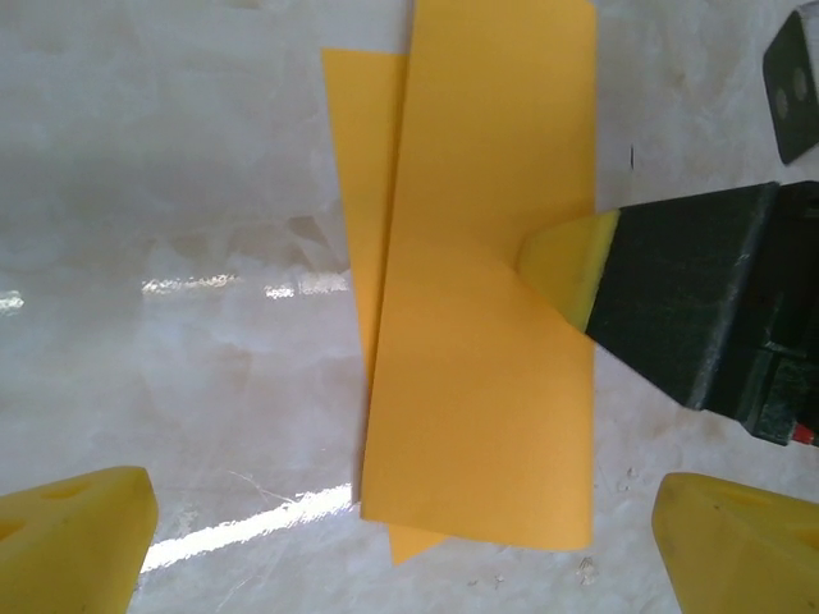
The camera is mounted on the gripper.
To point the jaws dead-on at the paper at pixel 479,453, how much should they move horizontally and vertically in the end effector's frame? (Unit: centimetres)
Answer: Right by 2.7 centimetres; down by 5.4 centimetres
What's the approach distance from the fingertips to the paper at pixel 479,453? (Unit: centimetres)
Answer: 7.2 centimetres
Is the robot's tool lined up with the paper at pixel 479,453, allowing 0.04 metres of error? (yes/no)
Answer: No
